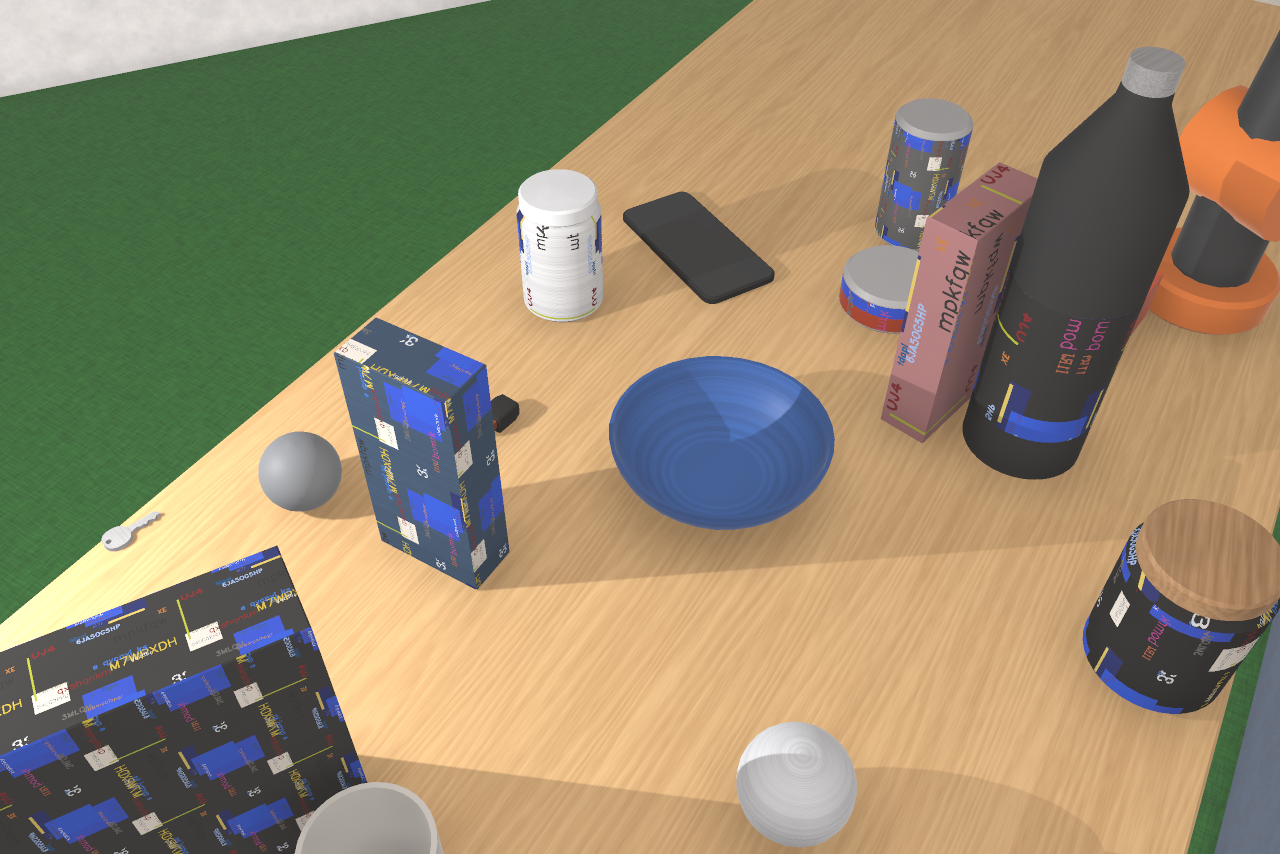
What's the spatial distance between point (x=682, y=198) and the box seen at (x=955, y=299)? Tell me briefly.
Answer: Roughly 37.9cm.
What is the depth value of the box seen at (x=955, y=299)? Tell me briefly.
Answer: Roughly 75.2cm from the viewpoint.
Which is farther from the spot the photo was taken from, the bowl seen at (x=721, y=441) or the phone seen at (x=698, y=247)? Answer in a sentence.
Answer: The phone is deeper.
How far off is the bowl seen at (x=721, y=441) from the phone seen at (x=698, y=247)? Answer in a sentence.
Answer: I'd say 23.9cm.
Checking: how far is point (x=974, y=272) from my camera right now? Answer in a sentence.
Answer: It's 74.0cm away.
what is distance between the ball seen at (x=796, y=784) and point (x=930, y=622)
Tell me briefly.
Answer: Around 19.3cm.
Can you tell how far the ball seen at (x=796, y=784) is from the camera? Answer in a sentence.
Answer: It's 58.9cm away.
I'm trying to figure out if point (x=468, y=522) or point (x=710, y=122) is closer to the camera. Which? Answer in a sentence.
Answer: Point (x=468, y=522) is closer.
